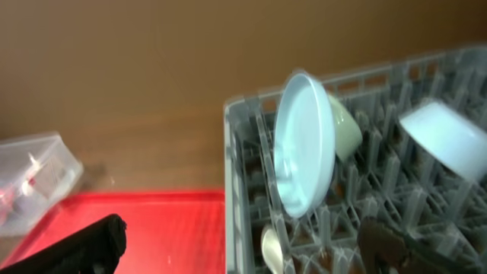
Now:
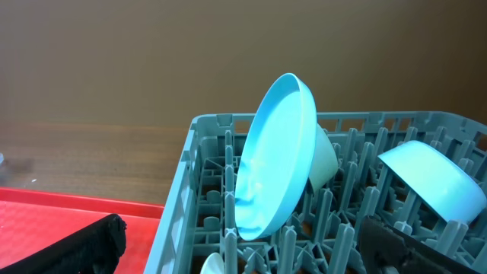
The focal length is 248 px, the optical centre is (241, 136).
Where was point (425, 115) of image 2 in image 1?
[455, 54]
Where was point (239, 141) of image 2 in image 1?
[269, 117]
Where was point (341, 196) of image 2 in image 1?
[369, 158]
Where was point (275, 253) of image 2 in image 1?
[316, 218]
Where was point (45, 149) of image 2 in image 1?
[109, 152]
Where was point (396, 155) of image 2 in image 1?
[415, 122]
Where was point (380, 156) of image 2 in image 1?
[401, 122]
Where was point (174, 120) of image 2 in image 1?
[205, 102]
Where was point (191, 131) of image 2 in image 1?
[226, 123]
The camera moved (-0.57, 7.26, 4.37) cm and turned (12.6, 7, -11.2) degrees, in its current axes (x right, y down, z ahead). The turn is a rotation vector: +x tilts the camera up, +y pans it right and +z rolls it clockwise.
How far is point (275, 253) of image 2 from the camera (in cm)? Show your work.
Match in image 1: (316, 218)
Lens distortion: small
With the camera's turn undone = (316, 218) rotated by (-12.6, -7, 11.2) degrees = (266, 293)
Parallax in y = 293 - 253 = 40 px
Pixels from centre = 293 - 136 = 157 px
Depth = (focal length * move down - pixels from centre * move ahead) / parallax = (248 * 7.26 - 157 * 4.37) / 40 = (1800.48 - 686.09) / 40 = 1114.39 / 40 = 27.9 cm
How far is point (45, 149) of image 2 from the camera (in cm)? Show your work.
Match in image 1: (109, 152)
Lens distortion: small
With the camera's turn undone = (109, 152) rotated by (-12.6, -7, 11.2) degrees = (56, 179)
Parallax in y = 179 - 149 = 30 px
Pixels from centre = 179 - 136 = 43 px
Depth = (focal length * move down - pixels from centre * move ahead) / parallax = (248 * 7.26 - 43 * 4.37) / 30 = (1800.48 - 187.91) / 30 = 1612.57 / 30 = 53.8 cm
